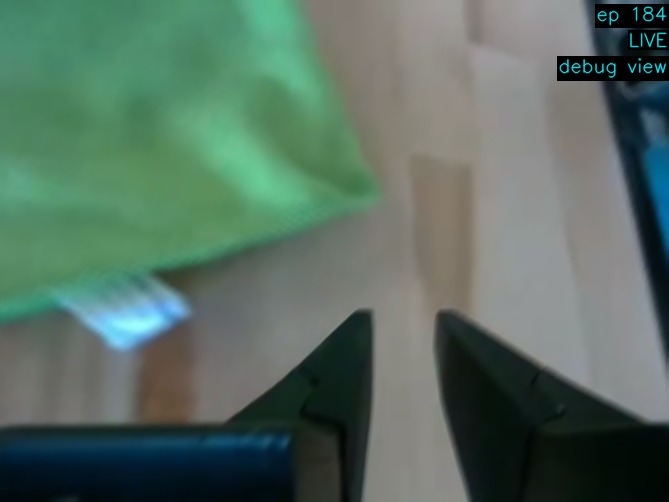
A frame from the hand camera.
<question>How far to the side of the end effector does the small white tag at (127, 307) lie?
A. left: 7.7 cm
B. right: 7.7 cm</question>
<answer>A. left: 7.7 cm</answer>
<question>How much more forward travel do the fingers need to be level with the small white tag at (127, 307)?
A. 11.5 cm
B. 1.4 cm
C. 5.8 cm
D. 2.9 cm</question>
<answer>B. 1.4 cm</answer>
